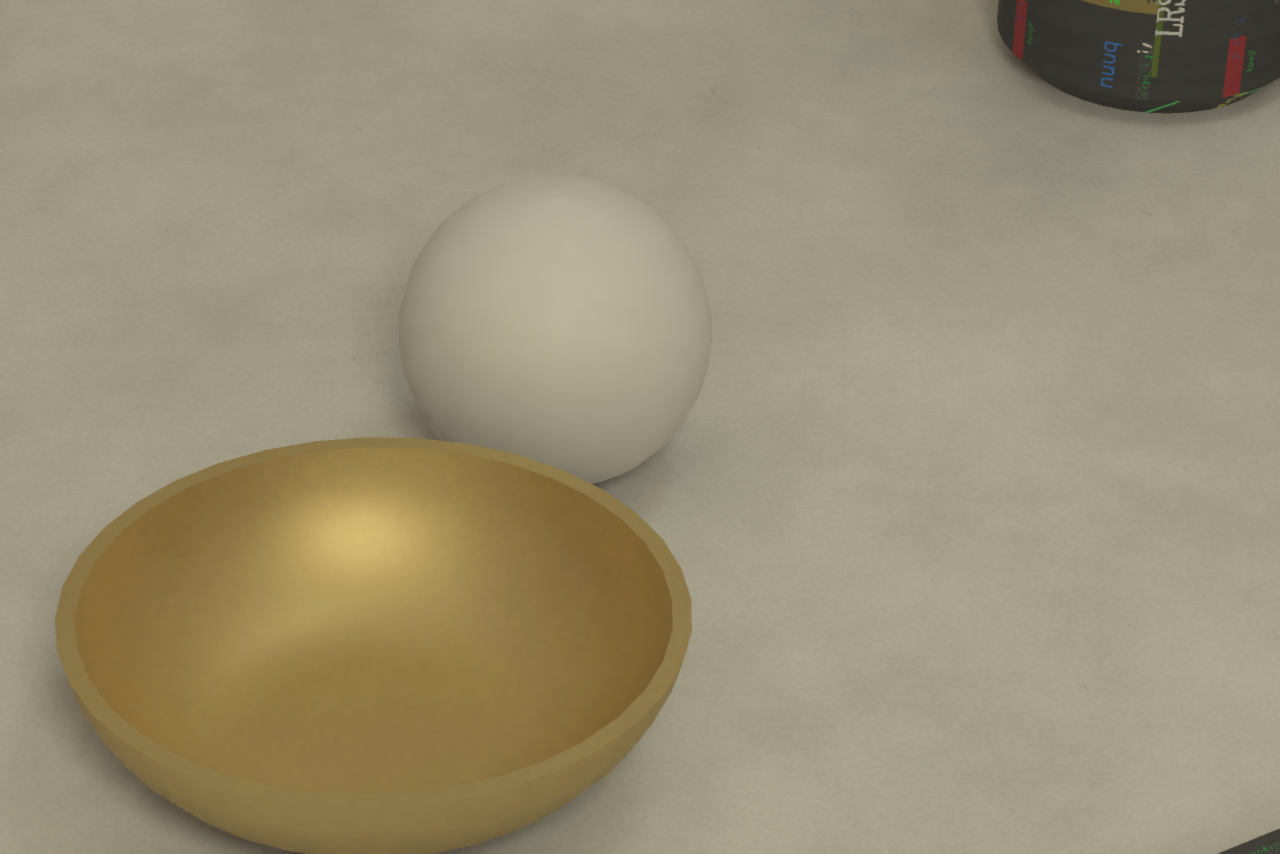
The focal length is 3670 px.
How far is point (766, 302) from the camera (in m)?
0.703
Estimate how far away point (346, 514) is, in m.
0.607
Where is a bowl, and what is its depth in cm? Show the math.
Location: (374, 642)
Edge pixels: (57, 645), (687, 645)
Apparent size = 687 - 57 = 630 px
Real size: about 9.6 cm
Distance = focal length * real size / apparent size = 3670 * 9.6 / 630 = 55.9 cm
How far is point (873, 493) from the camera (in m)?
0.648
